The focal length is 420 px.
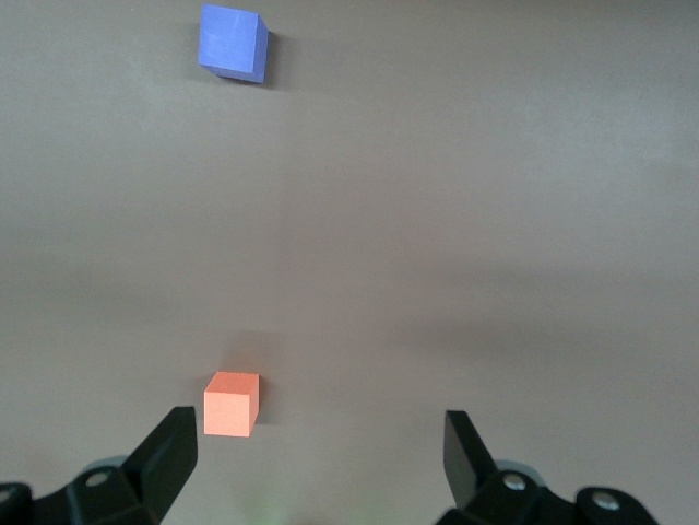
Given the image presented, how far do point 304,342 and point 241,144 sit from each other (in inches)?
10.86

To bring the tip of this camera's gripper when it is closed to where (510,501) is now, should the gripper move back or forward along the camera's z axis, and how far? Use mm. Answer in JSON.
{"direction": "back", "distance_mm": 66}

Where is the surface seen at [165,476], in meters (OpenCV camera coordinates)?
(-0.056, 0.064, 0.126)

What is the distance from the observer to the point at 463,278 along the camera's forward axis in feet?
1.874

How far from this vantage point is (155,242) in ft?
1.826

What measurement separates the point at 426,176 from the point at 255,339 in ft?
1.050

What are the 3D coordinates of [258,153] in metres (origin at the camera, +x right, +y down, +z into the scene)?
(-0.118, -0.139, 0.532)

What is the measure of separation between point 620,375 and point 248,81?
0.649m

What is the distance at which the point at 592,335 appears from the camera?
0.592m

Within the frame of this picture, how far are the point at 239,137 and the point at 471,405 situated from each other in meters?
0.489

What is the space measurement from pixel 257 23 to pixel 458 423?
0.458 m

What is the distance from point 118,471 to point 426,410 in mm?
556

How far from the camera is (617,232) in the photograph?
55.9cm

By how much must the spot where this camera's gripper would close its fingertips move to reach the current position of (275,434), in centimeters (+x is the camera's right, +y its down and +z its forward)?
(-10.3, 19.3, 46.0)

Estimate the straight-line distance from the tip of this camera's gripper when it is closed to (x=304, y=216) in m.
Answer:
0.409

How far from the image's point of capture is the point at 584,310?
583mm

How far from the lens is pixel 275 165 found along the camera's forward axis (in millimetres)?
535

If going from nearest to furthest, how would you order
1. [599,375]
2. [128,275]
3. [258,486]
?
[128,275] → [599,375] → [258,486]

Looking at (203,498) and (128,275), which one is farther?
(203,498)

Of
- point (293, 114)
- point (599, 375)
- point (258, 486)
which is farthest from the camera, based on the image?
point (258, 486)

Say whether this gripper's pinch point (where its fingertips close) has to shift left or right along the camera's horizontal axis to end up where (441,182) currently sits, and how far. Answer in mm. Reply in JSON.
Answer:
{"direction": "right", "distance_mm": 126}

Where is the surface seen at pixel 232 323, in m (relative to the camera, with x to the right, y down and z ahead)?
(-0.166, 0.081, 0.584)

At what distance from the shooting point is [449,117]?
52.4 centimetres

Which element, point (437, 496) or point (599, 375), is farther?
point (437, 496)

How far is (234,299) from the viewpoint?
0.575 metres

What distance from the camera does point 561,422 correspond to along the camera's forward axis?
622 millimetres

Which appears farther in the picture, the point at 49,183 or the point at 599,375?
the point at 599,375
